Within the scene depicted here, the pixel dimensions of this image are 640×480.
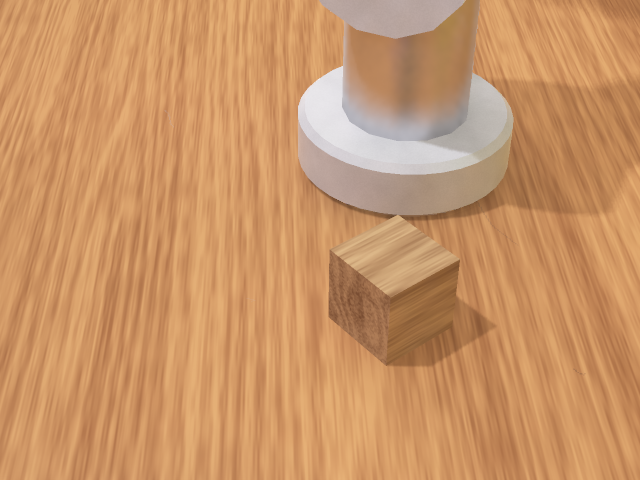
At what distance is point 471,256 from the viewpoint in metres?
0.566

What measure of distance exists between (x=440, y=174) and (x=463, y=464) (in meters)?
0.173

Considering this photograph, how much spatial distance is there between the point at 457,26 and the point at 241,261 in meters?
0.164

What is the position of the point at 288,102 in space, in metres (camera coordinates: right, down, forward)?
(-0.020, -0.087, 0.684)

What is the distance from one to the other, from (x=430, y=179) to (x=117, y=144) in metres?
0.195

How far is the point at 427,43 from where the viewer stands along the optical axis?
551 mm

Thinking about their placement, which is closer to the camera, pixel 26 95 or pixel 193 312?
pixel 193 312

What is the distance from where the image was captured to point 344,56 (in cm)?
59.1

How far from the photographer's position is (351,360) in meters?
0.506

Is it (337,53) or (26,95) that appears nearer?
(26,95)

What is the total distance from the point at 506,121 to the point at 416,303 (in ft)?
0.520

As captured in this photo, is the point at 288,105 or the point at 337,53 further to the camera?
the point at 337,53

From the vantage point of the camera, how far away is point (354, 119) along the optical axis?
0.598 m

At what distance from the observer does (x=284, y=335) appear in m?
0.519

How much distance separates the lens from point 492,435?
0.471 m

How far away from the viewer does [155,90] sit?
2.277ft

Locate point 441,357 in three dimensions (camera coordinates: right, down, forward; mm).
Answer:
(57, 55, 508)
